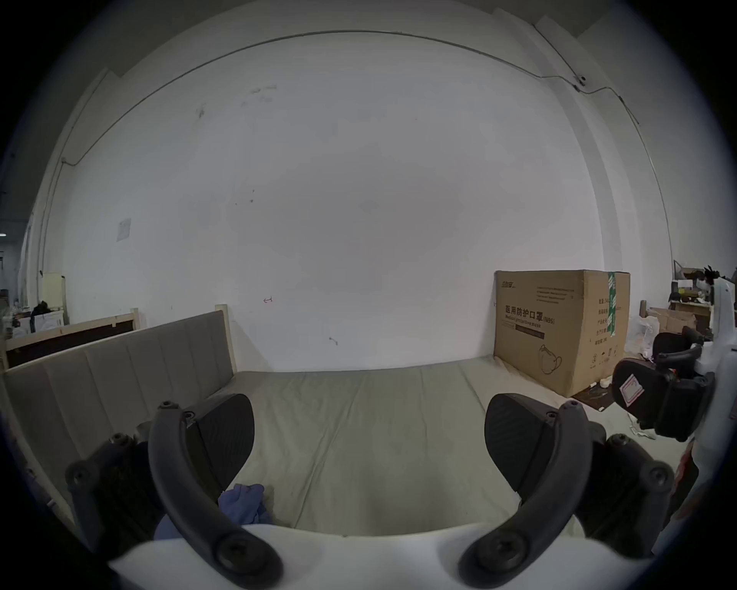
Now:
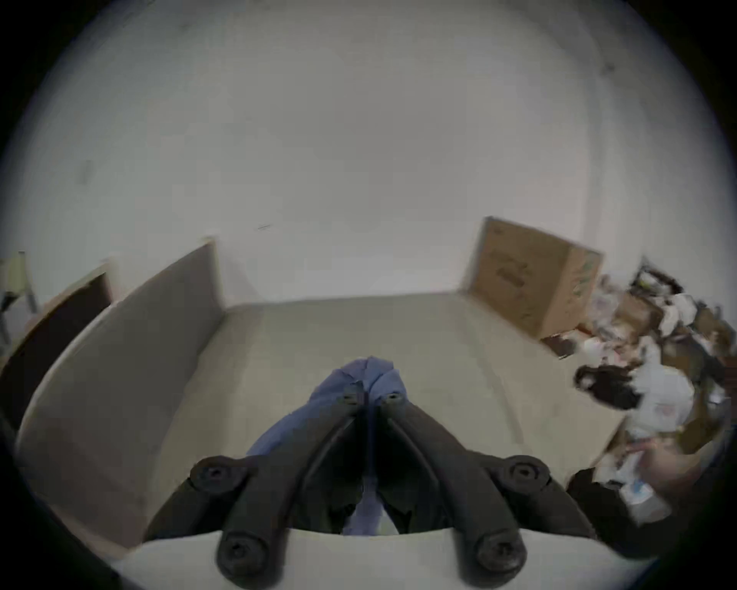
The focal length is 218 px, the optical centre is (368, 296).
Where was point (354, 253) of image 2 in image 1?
[355, 324]
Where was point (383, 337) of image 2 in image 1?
[377, 408]
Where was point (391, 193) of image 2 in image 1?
[388, 261]
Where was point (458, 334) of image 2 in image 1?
[467, 403]
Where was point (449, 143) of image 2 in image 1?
[440, 201]
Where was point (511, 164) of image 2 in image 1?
[511, 209]
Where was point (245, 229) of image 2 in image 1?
[255, 300]
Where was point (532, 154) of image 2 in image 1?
[532, 193]
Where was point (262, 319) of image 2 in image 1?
[265, 385]
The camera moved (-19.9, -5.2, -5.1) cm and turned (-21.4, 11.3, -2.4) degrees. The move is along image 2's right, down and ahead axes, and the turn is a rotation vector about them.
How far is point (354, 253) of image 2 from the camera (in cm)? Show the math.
Match in image 1: (355, 324)
Lens distortion: small
Without the rotation = (355, 324) rotated by (21.4, -11.3, 2.4) degrees = (310, 239)
Shift in x = 310 - 354 = -44 px
Pixels from centre = 310 - 368 = -58 px
Depth = (focal length * move right - pixels from centre * move ahead) / shift = (218 * (-19.9) - (-58) * (-5.1)) / (-44) = (-4338.2 - 295.8) / (-44) = -4634 / (-44) = 105.3 cm
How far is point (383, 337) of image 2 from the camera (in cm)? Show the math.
Match in image 1: (377, 408)
Lens distortion: too large to triangulate
Depth: about 89.8 cm
